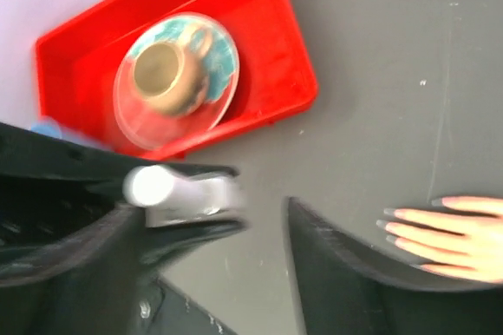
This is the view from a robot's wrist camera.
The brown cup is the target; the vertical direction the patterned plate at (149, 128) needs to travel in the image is up.
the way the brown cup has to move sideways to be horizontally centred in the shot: right.
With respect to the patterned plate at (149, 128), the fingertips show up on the right side of the frame.
